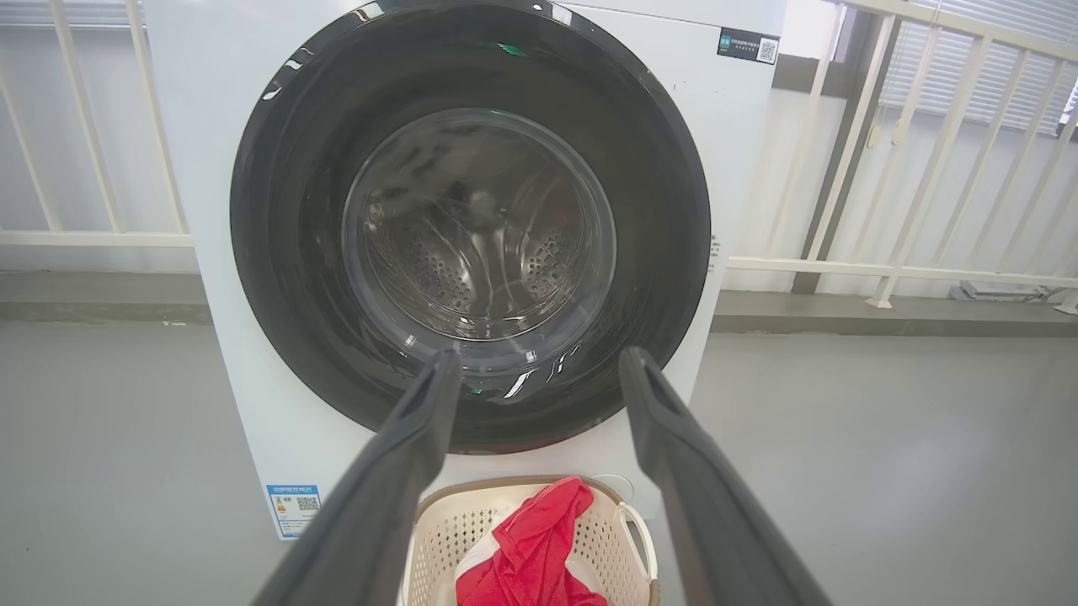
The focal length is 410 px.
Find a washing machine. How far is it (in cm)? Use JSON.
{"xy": [466, 162], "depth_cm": 43.0}
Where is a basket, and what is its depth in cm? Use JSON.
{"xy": [604, 562], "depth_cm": 55.4}
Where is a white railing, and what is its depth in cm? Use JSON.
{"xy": [899, 268], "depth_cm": 150.7}
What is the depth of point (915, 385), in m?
1.144
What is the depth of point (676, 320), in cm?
45.2
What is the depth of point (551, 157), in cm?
42.2
